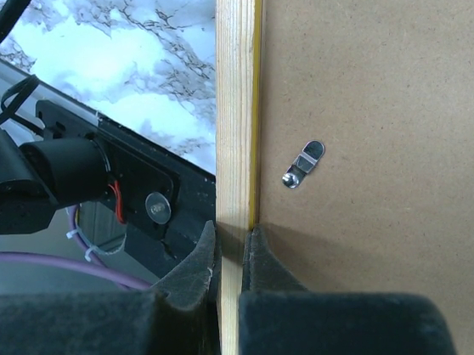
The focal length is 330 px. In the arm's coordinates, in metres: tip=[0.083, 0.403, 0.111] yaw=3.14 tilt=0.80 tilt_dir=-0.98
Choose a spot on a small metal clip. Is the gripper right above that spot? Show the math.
Small metal clip: at (305, 156)
Spot straight below the gripper: (318, 188)
Offset right in the image ≈ 0.022 m (measured parallel to the ground, though from here the point appears left of the landing spot)
Offset up in the image ≈ 0.033 m
Image right, in the arm's axes = (cos(yaw), sin(yaw)) = (cos(3.14), sin(3.14)) = (-1.000, 0.002)
Image up, in the arm's axes = (-sin(yaw), cos(yaw)) = (-0.002, -1.000)
Move = offset right · image right + offset up · image up = 0.022 · (-1.000, 0.002) + 0.033 · (-0.002, -1.000) = (-0.022, -0.033) m
Goal = tip + move = (0.083, 0.403) + (-0.022, -0.033) = (0.061, 0.370) m
Length of the move = √((-0.022)² + (-0.033)²) = 0.040 m
Lined up (within 0.02 m)? 0.040 ≥ 0.02, so no
